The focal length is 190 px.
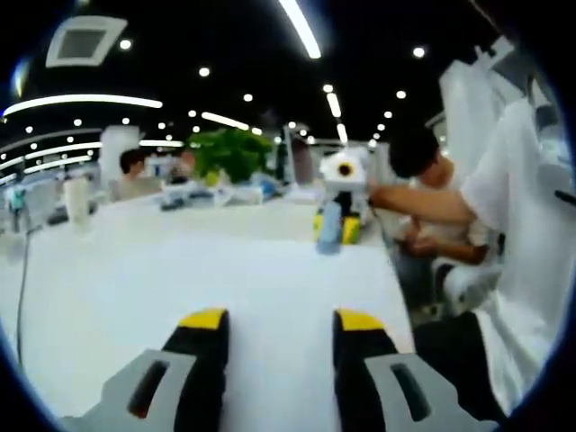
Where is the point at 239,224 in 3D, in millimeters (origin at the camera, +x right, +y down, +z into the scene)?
(-90, 2, 364)

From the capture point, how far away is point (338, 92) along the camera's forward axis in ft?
10.99

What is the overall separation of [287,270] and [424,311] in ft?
3.23

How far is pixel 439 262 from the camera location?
1.776ft

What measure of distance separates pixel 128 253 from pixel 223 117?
551.1cm

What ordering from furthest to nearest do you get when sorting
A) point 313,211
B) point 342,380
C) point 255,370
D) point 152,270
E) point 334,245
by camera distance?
point 313,211
point 334,245
point 152,270
point 255,370
point 342,380

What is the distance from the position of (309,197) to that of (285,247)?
1.165 feet

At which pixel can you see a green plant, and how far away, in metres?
(229, 153), 0.537 metres

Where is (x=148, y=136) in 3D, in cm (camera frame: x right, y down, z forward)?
(-405.6, -256.5, 414.3)

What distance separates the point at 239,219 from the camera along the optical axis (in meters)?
0.41

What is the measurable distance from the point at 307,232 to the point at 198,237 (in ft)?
0.59

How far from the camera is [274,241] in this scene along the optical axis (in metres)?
0.28

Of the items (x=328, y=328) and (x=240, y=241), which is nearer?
(x=328, y=328)

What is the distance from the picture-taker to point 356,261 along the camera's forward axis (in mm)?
215

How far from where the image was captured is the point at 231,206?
0.55m

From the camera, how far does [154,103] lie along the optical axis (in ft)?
10.04

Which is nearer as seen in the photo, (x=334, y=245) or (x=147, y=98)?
(x=334, y=245)

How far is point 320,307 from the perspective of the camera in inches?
5.43
